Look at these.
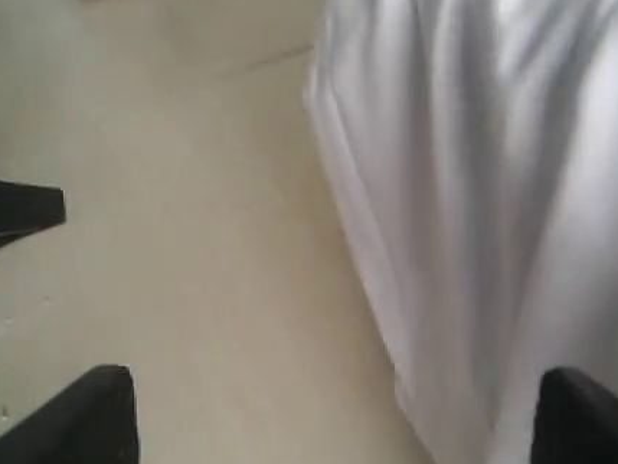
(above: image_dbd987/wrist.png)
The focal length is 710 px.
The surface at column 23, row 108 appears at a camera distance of 36 inches.
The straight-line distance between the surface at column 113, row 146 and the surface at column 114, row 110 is 3 inches.
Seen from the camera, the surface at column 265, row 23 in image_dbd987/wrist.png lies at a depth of 38 inches.
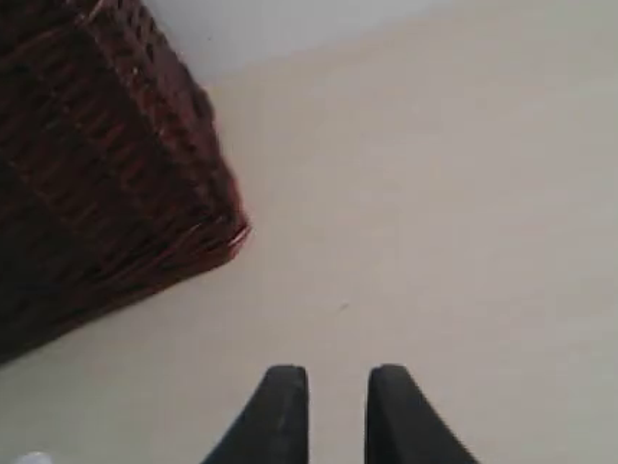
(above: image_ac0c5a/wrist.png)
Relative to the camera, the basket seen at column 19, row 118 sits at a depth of 15 inches.
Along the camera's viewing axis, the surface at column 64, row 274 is 19 inches out.
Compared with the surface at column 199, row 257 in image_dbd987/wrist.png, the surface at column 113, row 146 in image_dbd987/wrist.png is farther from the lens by 6 inches.
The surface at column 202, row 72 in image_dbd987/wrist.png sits 35 inches from the camera.
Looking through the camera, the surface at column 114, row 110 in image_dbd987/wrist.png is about 34 inches away.
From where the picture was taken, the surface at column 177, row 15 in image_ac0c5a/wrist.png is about 24 inches away.
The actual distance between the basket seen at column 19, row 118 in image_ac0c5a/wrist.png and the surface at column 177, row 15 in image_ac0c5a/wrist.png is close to 10 inches.
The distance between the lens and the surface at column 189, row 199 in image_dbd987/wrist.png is 28 inches.
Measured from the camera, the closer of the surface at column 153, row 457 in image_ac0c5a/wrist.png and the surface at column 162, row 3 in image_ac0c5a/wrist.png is the surface at column 153, row 457 in image_ac0c5a/wrist.png.
